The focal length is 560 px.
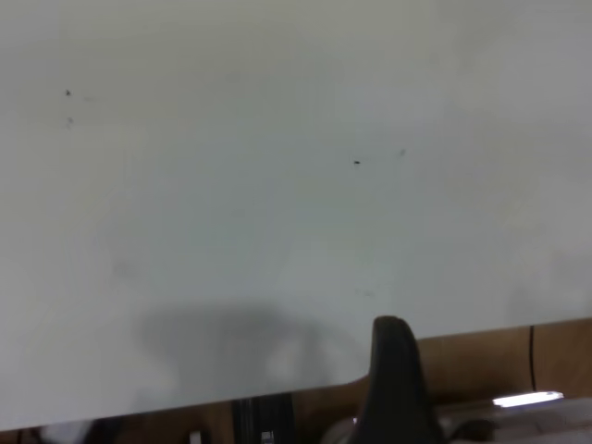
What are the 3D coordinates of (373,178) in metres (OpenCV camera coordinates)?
(0.053, -0.037, 0.420)

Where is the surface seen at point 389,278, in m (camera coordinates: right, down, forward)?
(0.064, 0.037, 0.414)

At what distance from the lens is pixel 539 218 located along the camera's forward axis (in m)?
0.431

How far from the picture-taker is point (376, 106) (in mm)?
426

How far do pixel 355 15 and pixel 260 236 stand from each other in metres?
0.182

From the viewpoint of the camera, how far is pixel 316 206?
413mm

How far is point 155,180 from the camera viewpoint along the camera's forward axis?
0.403 meters

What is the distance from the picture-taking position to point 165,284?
396 mm

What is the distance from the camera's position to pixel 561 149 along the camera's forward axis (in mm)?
438

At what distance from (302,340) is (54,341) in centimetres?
16.7

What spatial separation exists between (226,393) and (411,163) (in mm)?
213

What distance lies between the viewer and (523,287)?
0.424 metres

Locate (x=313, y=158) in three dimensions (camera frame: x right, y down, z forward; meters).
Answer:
(0.008, -0.052, 0.417)

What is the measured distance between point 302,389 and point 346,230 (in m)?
0.117

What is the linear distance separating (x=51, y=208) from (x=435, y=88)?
29.1cm

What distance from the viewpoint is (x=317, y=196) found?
0.414m

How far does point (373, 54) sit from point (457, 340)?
278 mm

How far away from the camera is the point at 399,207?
16.54 inches
